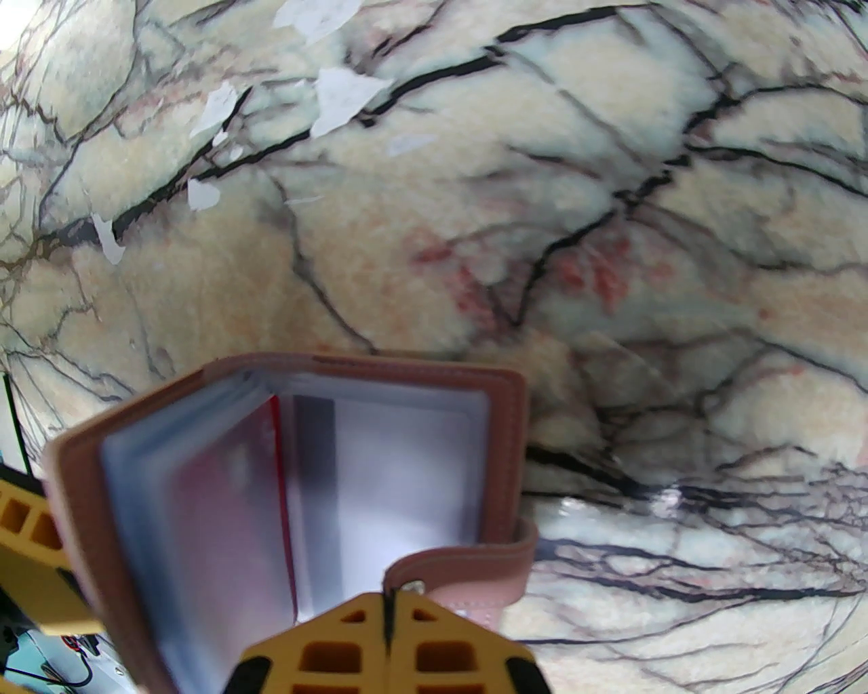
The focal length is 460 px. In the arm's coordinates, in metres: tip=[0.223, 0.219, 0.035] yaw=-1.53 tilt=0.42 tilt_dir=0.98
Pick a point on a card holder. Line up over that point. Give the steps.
Card holder: pixel (477, 575)
Spot straight below the gripper: (410, 562)
Offset right in the image: about 0.015 m
Offset up in the image: about -0.007 m
Image right, in the arm's axes = (cos(yaw), sin(yaw)) = (cos(-1.53), sin(-1.53)) = (0.041, -0.999)
Image up, in the arm's axes = (-sin(yaw), cos(yaw)) = (0.999, 0.041)
Move = offset right * image right + offset up * image up = 0.015 * (0.041, -0.999) + (-0.007) * (0.999, 0.041) = (-0.006, -0.015) m
New position = tip + move = (0.223, 0.219) + (-0.006, -0.015) = (0.217, 0.204) m
Distance to move = sqrt((-0.006)^2 + (-0.015)^2) = 0.016 m
Lined up before moving (within 0.02 m)? 0.016 < 0.02, so yes
